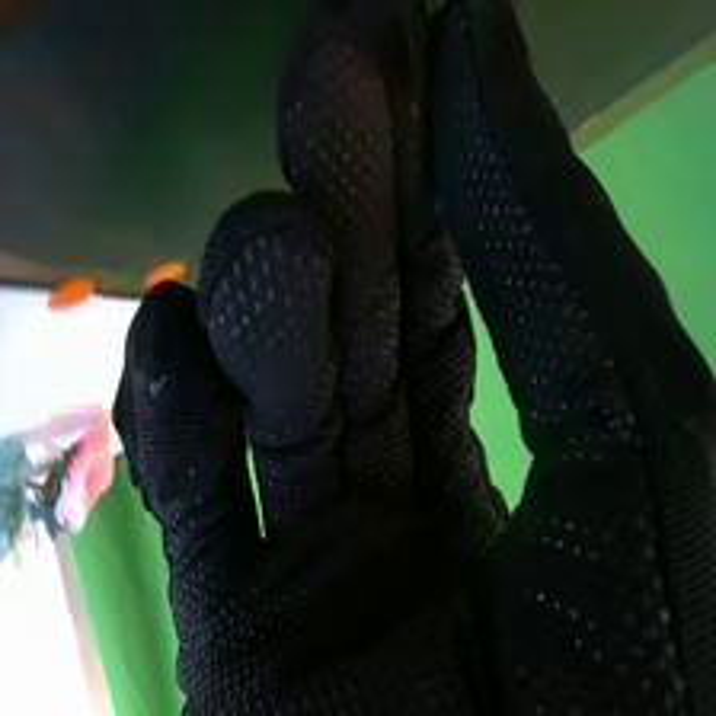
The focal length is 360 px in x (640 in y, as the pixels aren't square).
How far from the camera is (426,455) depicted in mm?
98

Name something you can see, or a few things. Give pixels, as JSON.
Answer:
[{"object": "pink flower", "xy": [84, 474]}]
